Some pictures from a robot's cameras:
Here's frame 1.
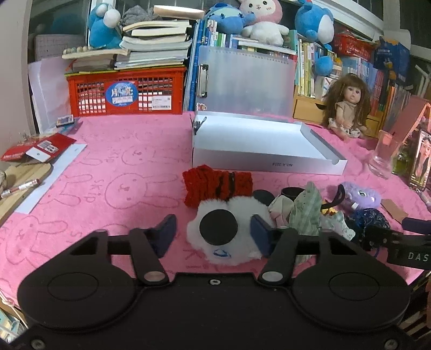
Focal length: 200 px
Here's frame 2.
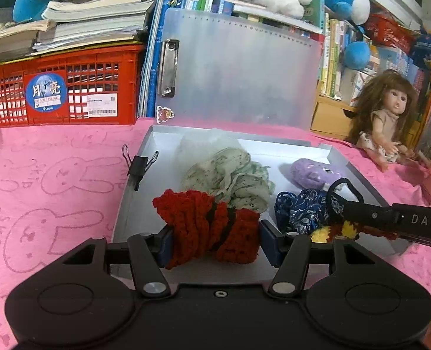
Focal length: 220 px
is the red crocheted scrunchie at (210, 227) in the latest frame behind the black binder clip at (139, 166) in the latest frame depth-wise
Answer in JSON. {"result": false}
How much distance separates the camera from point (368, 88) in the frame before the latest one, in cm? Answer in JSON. {"result_cm": 64.7}
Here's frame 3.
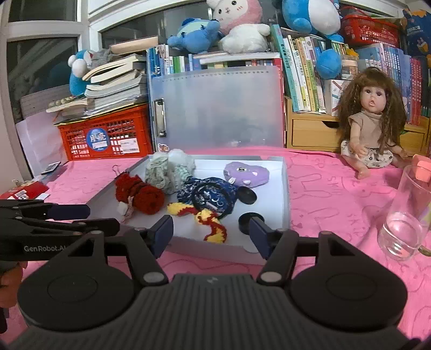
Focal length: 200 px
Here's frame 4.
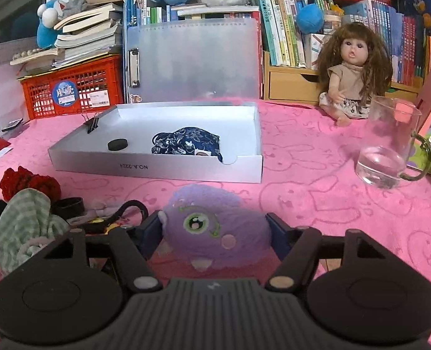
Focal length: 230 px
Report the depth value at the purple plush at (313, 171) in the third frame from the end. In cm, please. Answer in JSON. {"result_cm": 25.4}
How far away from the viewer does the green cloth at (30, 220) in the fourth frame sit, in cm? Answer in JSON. {"result_cm": 12.7}
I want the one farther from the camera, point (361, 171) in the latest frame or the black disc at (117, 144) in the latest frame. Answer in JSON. {"result": "black disc at (117, 144) in the latest frame"}
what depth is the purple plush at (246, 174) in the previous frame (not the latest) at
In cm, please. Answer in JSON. {"result_cm": 32.5}
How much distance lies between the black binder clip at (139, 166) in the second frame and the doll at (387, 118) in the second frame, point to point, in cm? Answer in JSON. {"result_cm": 53.4}
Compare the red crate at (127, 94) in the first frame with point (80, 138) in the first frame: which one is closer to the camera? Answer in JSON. {"result": "point (80, 138) in the first frame"}
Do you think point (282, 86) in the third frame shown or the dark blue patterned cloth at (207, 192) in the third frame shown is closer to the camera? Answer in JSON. {"result": "dark blue patterned cloth at (207, 192) in the third frame shown"}
